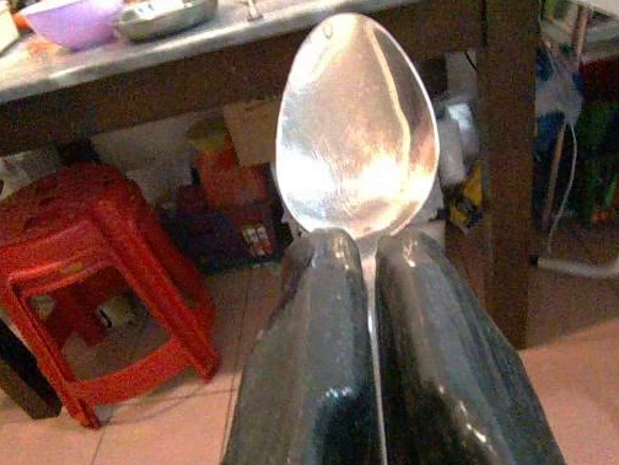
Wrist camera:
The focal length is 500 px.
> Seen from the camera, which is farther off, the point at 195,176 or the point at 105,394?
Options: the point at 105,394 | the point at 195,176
the point at 195,176
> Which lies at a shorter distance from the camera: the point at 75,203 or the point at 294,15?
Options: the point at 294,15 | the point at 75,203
the point at 294,15
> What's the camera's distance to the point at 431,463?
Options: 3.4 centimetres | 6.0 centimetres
6.0 centimetres
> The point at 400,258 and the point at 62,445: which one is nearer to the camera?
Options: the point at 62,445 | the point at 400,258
the point at 400,258
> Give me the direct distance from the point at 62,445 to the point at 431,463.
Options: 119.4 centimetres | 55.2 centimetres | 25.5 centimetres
119.4 centimetres
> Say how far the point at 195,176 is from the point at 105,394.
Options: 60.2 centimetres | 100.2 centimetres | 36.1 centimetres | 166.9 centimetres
60.2 centimetres
